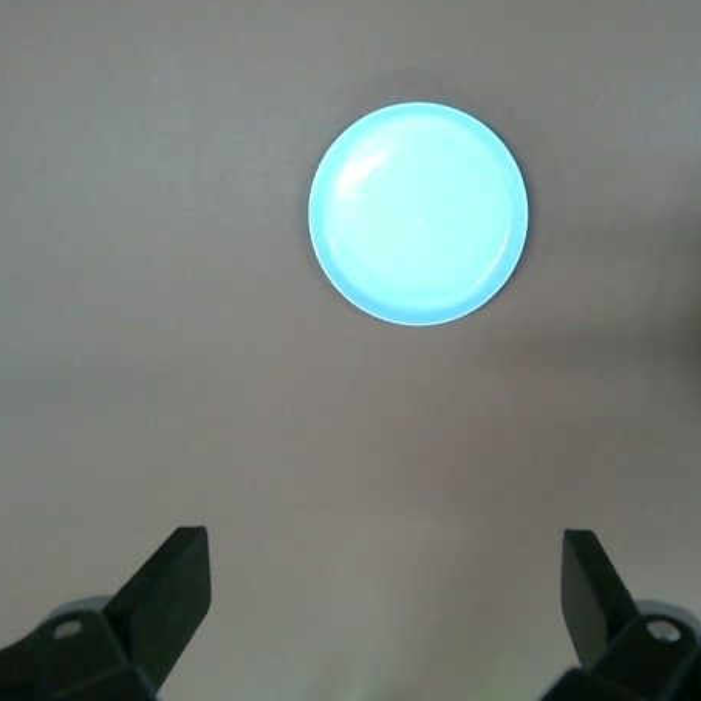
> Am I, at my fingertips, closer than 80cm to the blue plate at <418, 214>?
Yep.
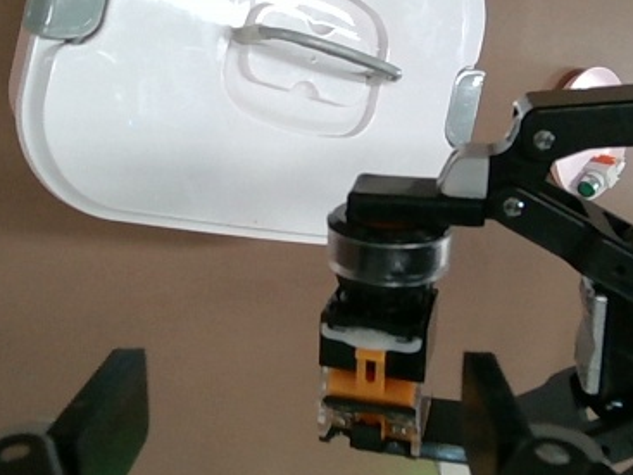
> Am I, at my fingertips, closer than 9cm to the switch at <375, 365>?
Yep.
